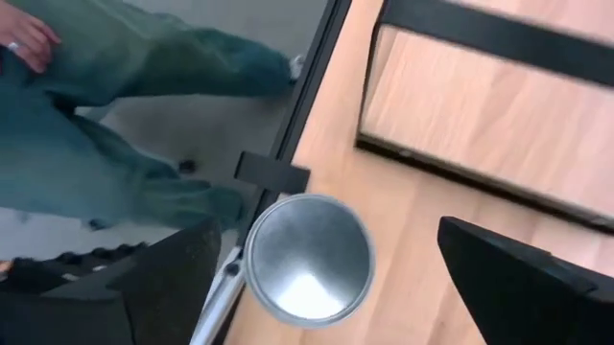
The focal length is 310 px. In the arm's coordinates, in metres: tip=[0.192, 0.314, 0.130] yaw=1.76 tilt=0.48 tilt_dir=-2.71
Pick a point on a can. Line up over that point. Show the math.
Can: at (309, 259)
Where the gripper would land: (338, 222)
Error right in the picture ≈ -0.015 m
Error up in the picture ≈ -0.020 m
Picture right, in the arm's axes = (cos(yaw), sin(yaw)) = (cos(1.76), sin(1.76)) = (-0.188, 0.982)
Picture up, in the arm's axes = (-sin(yaw), cos(yaw)) = (-0.982, -0.188)
Move = error right * picture right + error up * picture up = -0.015 * (-0.188, 0.982) + (-0.020) * (-0.982, -0.188) = (0.022, -0.011) m
New position = tip + move = (0.192, 0.314) + (0.022, -0.011) = (0.214, 0.303) m
Distance to move = sqrt(0.022^2 + (-0.011)^2) = 0.025 m
Already lined up (within 0.02 m)? 0.025 >= 0.02, so no
